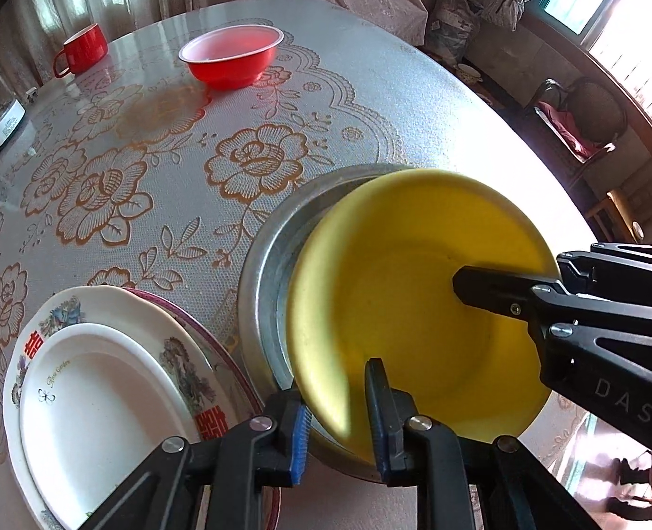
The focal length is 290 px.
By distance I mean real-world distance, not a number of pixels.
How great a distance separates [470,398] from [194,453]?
0.405 ft

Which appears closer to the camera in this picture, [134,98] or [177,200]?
[177,200]

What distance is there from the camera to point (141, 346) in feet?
0.458

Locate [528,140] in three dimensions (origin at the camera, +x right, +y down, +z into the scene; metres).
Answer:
(1.168, -0.762, 1.292)

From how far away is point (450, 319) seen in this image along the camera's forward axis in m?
0.136

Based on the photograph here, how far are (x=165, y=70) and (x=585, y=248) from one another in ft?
2.029

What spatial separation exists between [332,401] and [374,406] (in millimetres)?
20

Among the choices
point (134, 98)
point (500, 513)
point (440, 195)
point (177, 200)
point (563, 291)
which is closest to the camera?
point (500, 513)

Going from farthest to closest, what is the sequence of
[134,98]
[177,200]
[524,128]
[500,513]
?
[524,128] → [134,98] → [177,200] → [500,513]

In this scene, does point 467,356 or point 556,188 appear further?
point 556,188

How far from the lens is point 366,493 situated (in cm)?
14.5

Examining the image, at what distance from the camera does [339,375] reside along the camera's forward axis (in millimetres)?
113

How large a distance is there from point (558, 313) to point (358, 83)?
340 mm

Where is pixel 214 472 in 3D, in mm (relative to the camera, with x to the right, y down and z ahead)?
(-31, 54, 58)

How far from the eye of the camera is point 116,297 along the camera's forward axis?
139 millimetres

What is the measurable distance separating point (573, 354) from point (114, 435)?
0.248m

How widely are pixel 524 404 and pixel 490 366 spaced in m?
0.029

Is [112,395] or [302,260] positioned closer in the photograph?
[302,260]

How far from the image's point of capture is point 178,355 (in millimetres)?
139

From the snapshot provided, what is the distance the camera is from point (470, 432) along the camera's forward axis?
10.3cm

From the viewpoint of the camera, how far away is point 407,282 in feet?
0.455

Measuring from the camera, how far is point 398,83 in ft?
1.068

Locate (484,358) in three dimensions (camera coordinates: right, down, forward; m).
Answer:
(0.082, 0.047, 0.129)
